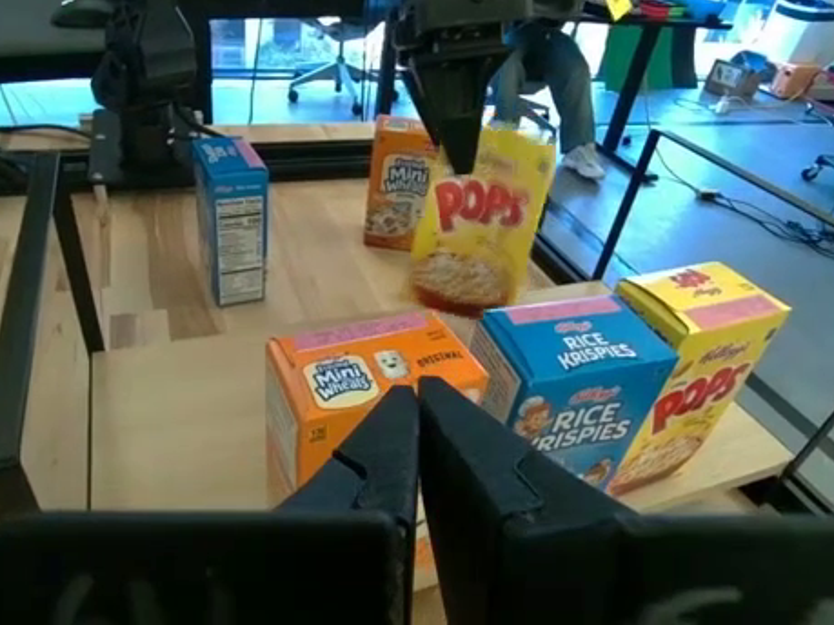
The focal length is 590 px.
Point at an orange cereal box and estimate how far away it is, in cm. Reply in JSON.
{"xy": [402, 146], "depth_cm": 54.3}
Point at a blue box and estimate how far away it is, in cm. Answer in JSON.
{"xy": [229, 164], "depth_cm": 44.8}
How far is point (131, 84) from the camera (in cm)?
58.1
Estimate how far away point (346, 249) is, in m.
0.59
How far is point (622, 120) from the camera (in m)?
3.38
